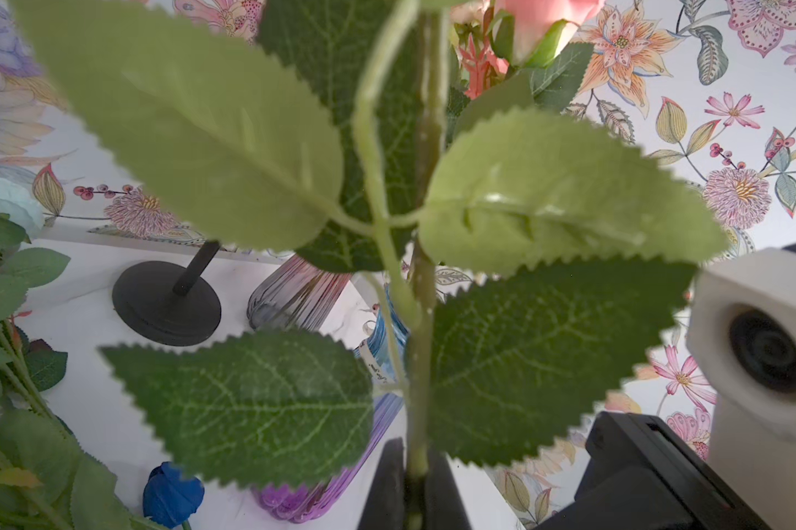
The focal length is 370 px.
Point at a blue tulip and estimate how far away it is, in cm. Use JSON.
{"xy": [172, 498], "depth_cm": 27.0}
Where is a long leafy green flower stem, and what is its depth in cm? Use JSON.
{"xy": [142, 523], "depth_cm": 26.1}
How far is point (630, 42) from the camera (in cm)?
71.4
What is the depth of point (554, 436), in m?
0.065
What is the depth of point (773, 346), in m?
0.082
